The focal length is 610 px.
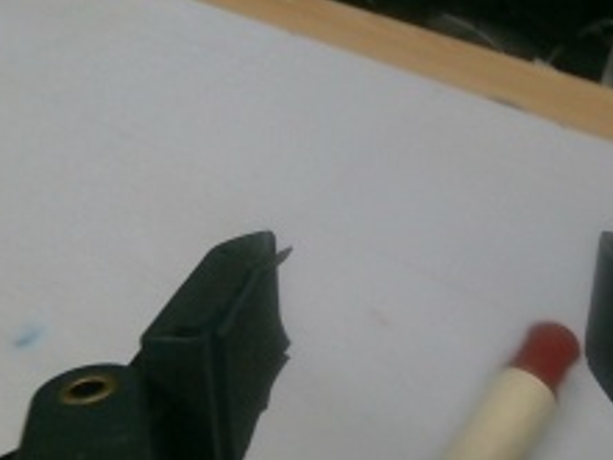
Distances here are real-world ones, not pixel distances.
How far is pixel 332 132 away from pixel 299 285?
116 mm

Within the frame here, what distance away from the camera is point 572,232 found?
281 millimetres

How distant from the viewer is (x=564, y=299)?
0.823ft

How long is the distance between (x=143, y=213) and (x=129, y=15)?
8.74 inches

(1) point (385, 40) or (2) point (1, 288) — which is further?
(1) point (385, 40)

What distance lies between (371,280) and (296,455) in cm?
8.6

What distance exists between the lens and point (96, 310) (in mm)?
259

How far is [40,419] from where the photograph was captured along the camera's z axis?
66 mm

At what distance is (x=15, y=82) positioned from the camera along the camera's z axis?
0.396 m

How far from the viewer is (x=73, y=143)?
1.138 feet

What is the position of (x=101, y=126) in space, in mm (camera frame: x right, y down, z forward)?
(-112, -57, 358)

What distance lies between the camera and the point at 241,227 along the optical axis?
11.52 inches

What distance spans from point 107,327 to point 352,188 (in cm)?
13.3

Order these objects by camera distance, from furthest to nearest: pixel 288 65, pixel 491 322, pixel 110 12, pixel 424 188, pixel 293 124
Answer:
1. pixel 110 12
2. pixel 288 65
3. pixel 293 124
4. pixel 424 188
5. pixel 491 322

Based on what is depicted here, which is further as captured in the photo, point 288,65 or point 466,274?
point 288,65

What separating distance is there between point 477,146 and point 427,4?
5.533ft

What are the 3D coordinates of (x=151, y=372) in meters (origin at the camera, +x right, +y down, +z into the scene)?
(-0.018, 0.017, 0.073)

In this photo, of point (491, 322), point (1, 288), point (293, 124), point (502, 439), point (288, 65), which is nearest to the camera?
point (502, 439)

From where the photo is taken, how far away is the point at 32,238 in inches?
11.52

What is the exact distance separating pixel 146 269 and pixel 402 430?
0.438 feet

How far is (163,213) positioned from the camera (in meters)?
0.302

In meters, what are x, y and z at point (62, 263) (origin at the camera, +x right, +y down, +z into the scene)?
(-0.105, 0.015, 0.280)

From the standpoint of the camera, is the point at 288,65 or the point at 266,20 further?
the point at 266,20
